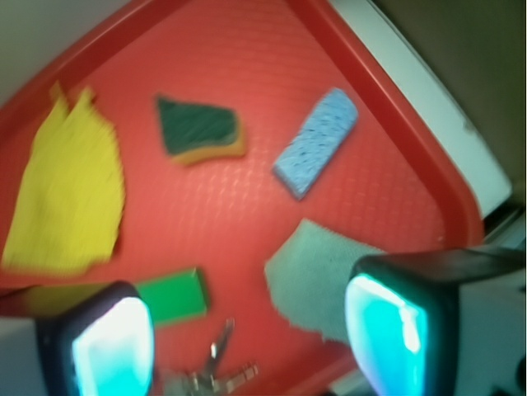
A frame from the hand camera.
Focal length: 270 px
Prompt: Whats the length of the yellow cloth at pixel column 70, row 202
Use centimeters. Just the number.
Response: 12.9

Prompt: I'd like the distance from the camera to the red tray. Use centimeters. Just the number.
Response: 19.6

